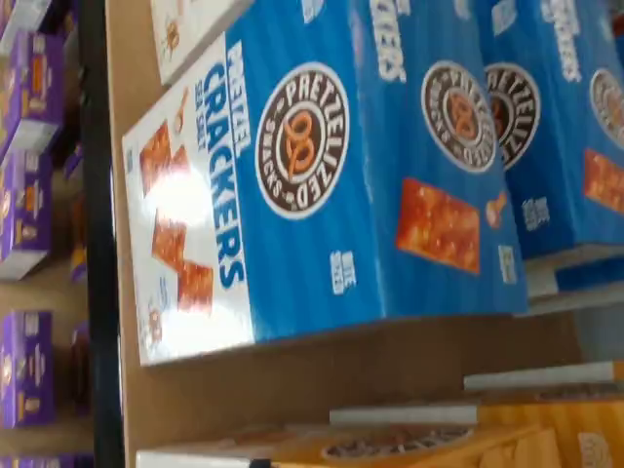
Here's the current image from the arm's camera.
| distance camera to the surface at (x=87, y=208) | 15.7 in. |
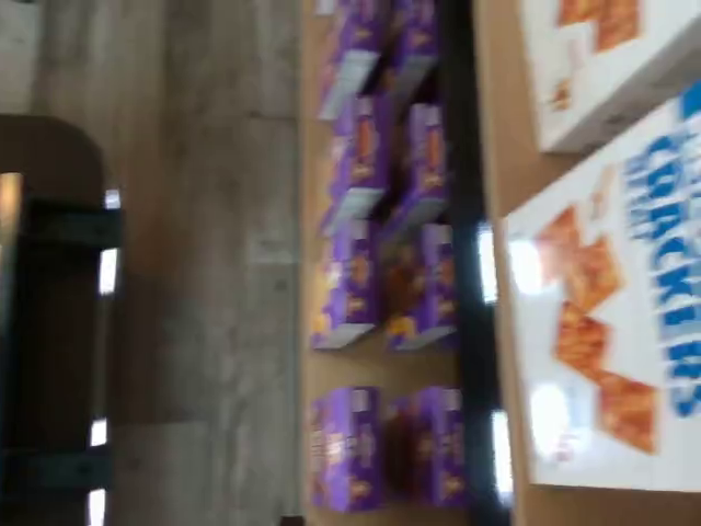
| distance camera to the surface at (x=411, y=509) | 36.9 in. |
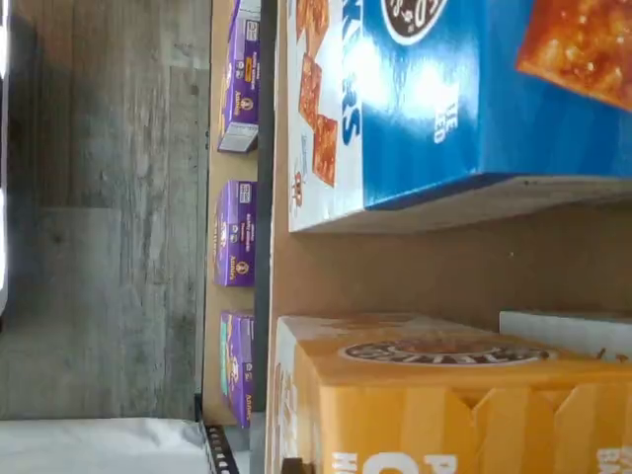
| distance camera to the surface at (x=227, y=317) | 34.3 in. |
